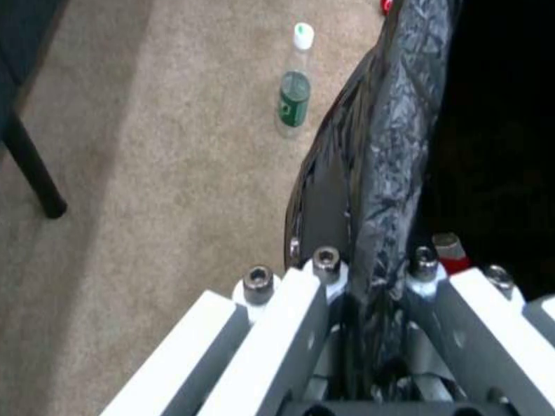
Q1. Estimate the distance from the camera to the green-labelled bottle at (x=294, y=90).
[1] 123 centimeters
[2] 62 centimeters
A1. [2] 62 centimeters

Q2. I need the width of the green-labelled bottle at (x=294, y=90).
[1] 9 centimeters
[2] 5 centimeters
[3] 17 centimeters
A2. [2] 5 centimeters

